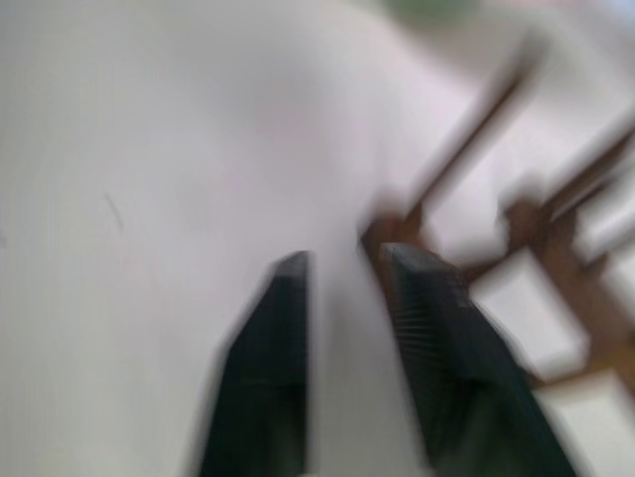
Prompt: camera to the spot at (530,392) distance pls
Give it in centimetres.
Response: Estimated at 6.2 cm.

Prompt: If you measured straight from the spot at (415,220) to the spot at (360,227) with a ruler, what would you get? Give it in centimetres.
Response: It comes to 2.3 cm.

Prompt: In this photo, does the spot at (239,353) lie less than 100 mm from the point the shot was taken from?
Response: Yes.

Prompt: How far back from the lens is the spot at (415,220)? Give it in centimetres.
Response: 16.2 cm, roughly.

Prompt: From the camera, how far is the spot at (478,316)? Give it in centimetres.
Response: Looks like 6.9 cm.

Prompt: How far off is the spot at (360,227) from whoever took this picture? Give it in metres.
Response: I'd say 0.169 m.

